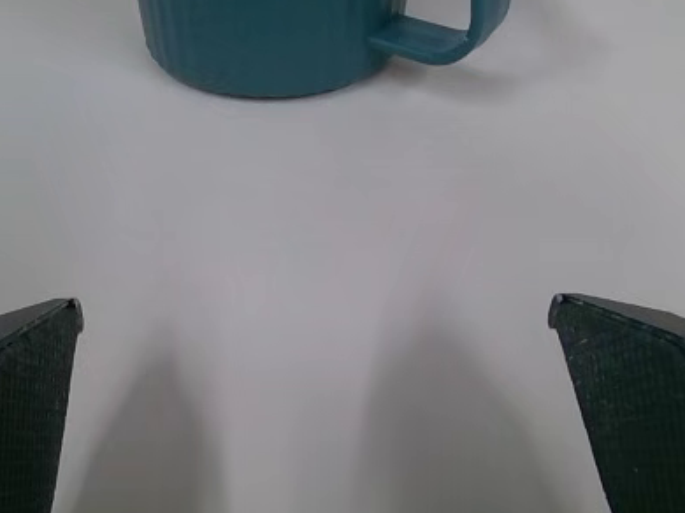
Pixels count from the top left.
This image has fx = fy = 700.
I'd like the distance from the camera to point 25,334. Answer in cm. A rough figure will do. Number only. 8
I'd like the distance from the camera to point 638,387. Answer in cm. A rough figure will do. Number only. 8
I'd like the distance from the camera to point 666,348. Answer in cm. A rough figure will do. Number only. 8
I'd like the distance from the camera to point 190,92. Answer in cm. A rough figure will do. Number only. 19
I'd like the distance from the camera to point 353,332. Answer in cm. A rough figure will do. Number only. 13
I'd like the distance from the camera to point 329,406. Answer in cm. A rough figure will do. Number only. 12
